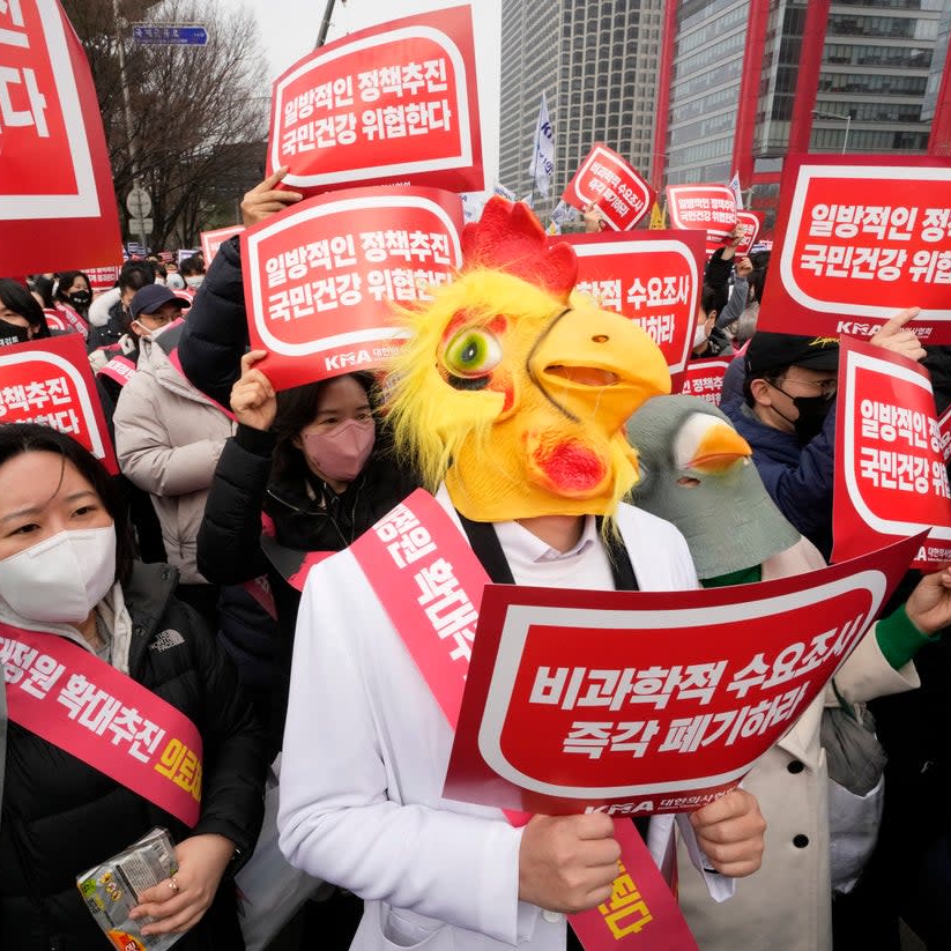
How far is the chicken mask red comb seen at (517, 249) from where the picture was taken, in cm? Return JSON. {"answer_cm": 94.8}
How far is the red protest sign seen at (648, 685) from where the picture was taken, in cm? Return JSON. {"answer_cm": 70.2}
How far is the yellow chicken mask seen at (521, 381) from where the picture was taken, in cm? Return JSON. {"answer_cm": 86.7}
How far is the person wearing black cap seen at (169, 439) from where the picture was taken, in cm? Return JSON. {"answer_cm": 205.9}
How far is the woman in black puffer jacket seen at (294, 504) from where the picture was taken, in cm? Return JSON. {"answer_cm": 145.9}
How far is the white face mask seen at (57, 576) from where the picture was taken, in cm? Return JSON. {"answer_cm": 109.0}
